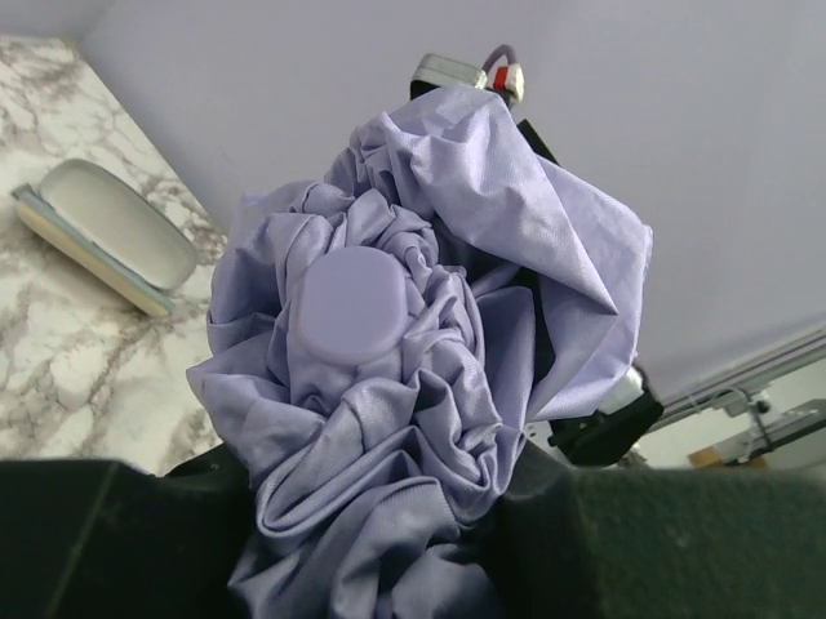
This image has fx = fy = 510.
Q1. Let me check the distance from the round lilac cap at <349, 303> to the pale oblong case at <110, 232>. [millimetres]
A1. Approximately 635 mm

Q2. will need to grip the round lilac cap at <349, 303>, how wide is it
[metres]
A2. Approximately 0.018 m

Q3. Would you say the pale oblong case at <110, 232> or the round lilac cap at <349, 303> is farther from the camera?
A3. The pale oblong case

